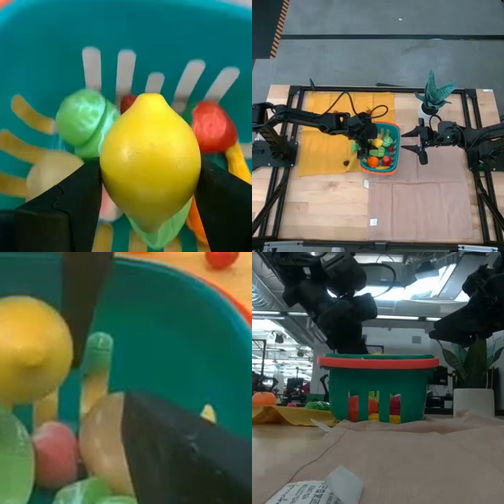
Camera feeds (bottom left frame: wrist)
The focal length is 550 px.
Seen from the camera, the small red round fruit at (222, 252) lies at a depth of 481 millimetres.
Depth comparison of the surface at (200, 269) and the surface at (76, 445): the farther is the surface at (200, 269).
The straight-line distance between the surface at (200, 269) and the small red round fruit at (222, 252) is 21 millimetres.
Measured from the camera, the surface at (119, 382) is 307 millimetres away.
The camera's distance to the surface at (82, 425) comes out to 282 millimetres.
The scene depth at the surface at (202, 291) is 279 millimetres.
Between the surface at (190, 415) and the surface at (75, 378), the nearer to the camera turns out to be the surface at (190, 415).
